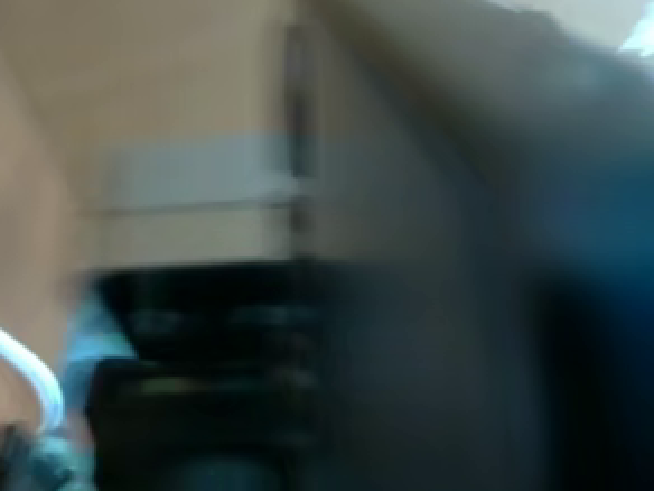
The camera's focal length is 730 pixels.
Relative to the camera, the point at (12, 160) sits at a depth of 30.0 inches.
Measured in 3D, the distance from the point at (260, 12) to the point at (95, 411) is 29.5 inches.
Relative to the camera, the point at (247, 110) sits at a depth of 35.4 inches.
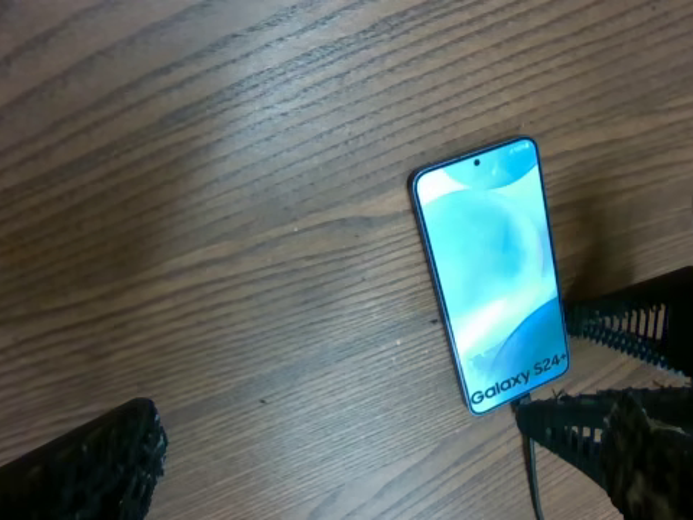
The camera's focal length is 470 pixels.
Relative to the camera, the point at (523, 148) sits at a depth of 9.5 inches.
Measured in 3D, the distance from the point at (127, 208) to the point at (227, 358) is 3.4 inches.
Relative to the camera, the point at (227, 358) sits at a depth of 9.6 inches.
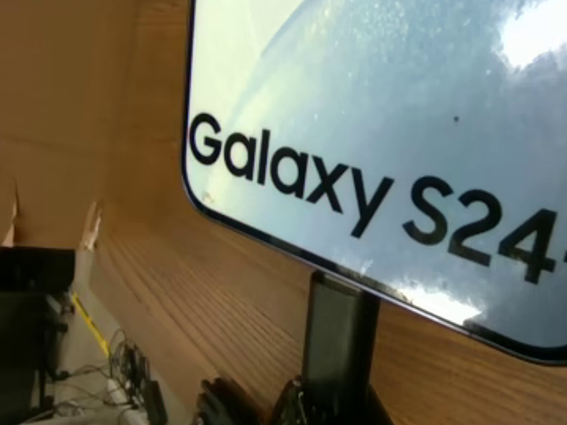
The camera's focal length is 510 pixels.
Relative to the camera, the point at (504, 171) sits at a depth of 2.6 inches.
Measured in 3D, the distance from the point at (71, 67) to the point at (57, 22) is 2.2 inches.
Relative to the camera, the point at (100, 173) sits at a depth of 31.5 inches.
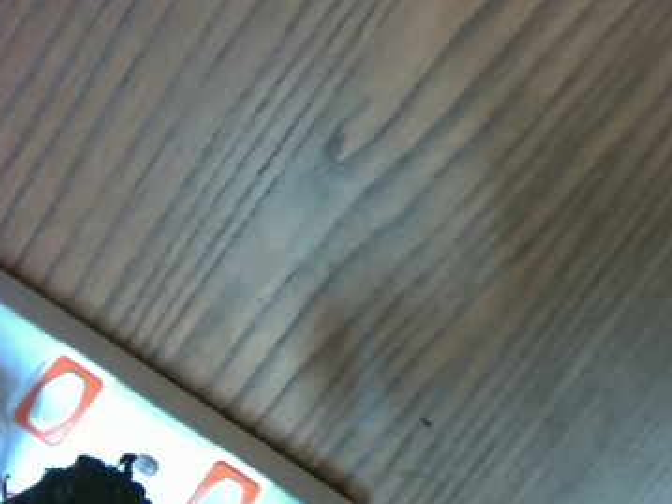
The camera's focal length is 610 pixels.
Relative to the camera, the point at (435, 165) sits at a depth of 7.1 inches.
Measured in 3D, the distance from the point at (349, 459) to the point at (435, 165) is 3.8 inches.
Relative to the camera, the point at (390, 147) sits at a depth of 7.2 inches.
